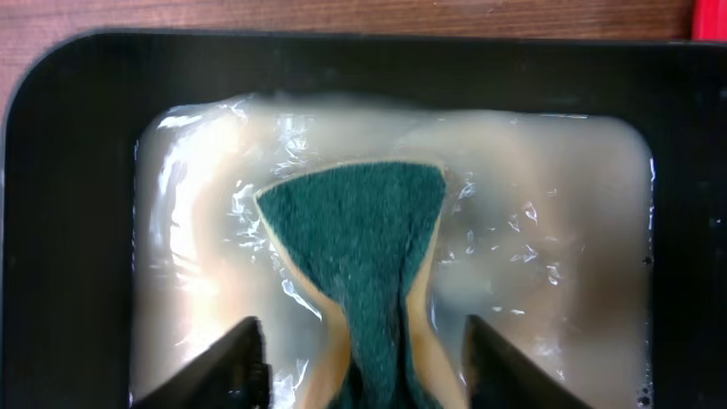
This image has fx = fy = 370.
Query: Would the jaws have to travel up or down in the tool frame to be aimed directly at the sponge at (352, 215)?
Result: Up.
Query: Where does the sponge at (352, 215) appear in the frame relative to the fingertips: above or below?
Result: Above.
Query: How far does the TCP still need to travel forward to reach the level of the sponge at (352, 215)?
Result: 0.009 meters.
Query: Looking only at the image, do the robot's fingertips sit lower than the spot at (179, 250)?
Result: Yes.
